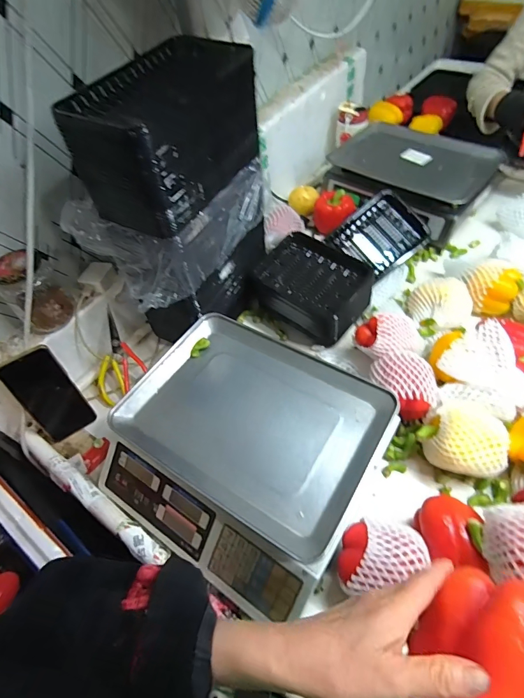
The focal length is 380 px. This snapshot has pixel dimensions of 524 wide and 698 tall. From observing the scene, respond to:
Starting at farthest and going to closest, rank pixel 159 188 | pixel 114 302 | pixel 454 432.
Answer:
1. pixel 114 302
2. pixel 454 432
3. pixel 159 188

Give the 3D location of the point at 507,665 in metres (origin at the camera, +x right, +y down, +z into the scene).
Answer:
(0.160, 0.207, 0.248)

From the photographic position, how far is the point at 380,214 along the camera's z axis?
76.3cm

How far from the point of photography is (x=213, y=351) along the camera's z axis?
0.59 meters

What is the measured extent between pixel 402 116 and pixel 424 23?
42.2 centimetres

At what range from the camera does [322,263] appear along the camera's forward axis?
2.324ft

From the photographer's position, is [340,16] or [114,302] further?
[340,16]

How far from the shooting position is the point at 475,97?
903mm

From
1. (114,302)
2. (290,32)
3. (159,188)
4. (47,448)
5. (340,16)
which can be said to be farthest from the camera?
(340,16)

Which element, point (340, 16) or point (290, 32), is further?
point (340, 16)

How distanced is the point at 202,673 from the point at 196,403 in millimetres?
334

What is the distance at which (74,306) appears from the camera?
0.63m

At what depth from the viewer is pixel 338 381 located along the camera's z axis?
0.53 meters

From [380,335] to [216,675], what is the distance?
46.0 cm

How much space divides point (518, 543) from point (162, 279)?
19.94 inches

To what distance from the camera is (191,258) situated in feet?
1.76

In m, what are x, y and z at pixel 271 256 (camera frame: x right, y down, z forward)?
(0.017, -0.175, 0.718)

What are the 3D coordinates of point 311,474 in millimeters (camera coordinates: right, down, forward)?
(60, 153, 461)

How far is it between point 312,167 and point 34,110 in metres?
0.68

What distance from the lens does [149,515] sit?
516 mm

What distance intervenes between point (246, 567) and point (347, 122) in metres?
0.97

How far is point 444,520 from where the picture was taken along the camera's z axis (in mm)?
439

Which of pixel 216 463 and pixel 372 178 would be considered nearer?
pixel 216 463
